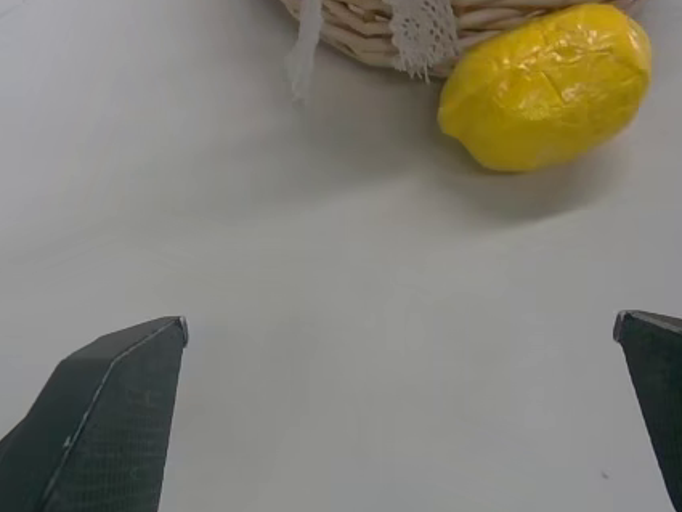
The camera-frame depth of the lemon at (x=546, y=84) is twenty-one centimetres.
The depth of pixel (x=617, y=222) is twenty-three centimetres.
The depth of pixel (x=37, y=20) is thirty-one centimetres.
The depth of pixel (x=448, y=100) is twenty-three centimetres.
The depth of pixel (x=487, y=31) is twenty-three centimetres.
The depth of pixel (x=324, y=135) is twenty-six centimetres.
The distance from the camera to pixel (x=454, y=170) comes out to twenty-five centimetres.
